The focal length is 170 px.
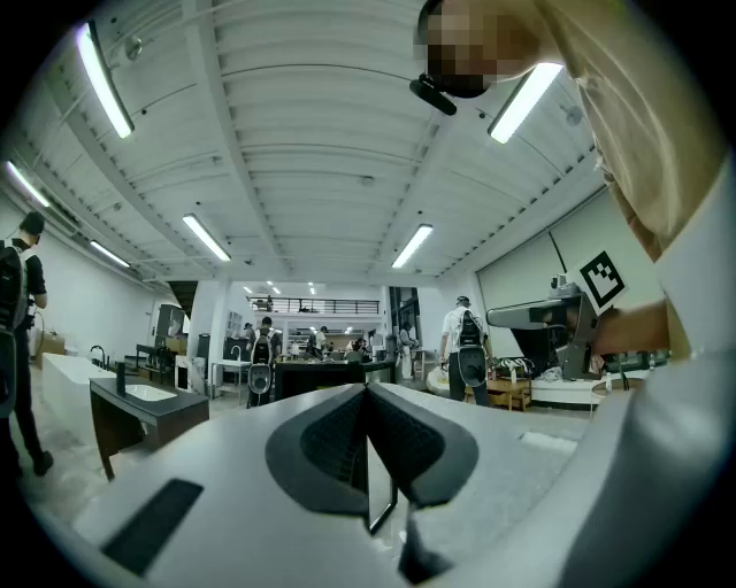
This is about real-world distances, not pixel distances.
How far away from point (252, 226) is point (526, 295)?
15.745 ft

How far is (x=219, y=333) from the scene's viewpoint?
122.04 inches

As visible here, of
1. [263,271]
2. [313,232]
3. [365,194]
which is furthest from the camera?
[263,271]

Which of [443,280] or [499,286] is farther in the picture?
[443,280]

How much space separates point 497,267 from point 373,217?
8.800 feet

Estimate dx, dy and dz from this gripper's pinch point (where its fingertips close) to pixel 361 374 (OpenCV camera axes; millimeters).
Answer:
(-37, 312, 648)

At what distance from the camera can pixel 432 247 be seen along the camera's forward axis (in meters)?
3.284

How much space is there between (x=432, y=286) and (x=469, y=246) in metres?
1.637

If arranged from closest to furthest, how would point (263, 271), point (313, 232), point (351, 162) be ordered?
point (351, 162), point (313, 232), point (263, 271)

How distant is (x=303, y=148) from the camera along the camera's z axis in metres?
1.389

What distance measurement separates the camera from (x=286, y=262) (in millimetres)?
3556

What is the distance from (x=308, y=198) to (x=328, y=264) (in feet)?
6.156

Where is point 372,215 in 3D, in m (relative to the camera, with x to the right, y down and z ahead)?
(0.059, -1.197, 2.426)

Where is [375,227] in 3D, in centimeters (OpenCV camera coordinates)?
(12.0, -110.5, 269.7)

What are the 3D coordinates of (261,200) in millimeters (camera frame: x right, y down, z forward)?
(-1432, -1292, 1949)

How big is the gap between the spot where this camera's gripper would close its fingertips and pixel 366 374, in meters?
0.765

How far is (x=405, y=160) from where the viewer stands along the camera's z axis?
1.578 metres

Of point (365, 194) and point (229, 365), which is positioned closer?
point (365, 194)

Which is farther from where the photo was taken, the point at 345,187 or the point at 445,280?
the point at 445,280

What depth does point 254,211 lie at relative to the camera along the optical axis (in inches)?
74.85

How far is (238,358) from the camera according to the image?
3144mm

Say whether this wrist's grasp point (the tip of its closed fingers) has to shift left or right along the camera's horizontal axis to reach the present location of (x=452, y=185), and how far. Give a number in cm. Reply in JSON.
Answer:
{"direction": "right", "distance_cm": 107.2}

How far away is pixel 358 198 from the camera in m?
2.100

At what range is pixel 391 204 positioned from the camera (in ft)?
7.317

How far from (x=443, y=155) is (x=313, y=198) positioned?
161.6 centimetres

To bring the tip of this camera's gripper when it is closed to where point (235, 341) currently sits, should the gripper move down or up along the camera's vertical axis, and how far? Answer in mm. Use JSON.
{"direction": "down", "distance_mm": 993}

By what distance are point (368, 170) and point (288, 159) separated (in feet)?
2.932
